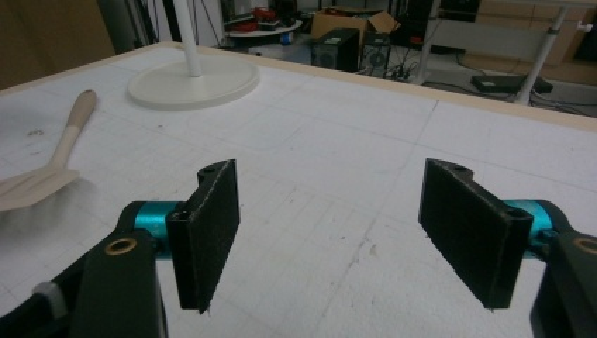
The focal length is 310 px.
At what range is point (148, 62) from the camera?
0.60 metres

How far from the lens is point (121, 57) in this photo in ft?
2.06

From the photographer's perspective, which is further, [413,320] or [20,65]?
[20,65]

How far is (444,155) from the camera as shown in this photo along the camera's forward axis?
1.081 feet

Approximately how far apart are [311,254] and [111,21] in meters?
2.29

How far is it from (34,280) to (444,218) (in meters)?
0.27

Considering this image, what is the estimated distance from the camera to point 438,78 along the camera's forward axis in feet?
7.19

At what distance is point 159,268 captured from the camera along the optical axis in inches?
8.80

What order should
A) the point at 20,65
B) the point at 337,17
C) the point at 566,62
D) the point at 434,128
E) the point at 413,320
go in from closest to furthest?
the point at 413,320, the point at 434,128, the point at 20,65, the point at 566,62, the point at 337,17

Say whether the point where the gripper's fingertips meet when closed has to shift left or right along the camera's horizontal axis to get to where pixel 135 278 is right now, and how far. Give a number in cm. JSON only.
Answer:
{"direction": "left", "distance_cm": 3.8}

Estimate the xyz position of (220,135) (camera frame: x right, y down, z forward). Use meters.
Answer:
(-0.094, -0.040, 0.372)

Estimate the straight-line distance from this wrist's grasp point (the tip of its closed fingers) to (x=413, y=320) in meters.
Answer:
0.13

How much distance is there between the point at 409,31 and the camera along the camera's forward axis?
275.2 cm

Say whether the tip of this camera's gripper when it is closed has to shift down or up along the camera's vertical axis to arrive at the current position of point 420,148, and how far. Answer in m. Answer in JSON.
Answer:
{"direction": "up", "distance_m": 0.029}

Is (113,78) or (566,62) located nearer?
(113,78)

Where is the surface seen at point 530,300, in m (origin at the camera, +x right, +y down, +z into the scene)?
(0.151, 0.086, 0.198)

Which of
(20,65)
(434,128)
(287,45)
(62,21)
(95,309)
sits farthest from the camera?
(287,45)

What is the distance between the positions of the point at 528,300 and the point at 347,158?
0.19 meters

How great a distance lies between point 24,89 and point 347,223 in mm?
584

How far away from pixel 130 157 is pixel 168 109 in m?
0.11

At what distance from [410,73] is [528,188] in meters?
2.12

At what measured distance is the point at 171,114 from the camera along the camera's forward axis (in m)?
0.42

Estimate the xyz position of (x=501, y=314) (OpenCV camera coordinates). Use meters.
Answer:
(0.129, 0.092, 0.192)

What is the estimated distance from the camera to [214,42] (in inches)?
100.28

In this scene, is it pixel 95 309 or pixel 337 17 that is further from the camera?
pixel 337 17

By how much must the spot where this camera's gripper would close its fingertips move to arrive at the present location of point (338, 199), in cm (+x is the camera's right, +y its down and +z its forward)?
(2.8, 2.1, 16.6)

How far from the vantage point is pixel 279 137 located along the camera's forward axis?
367 mm
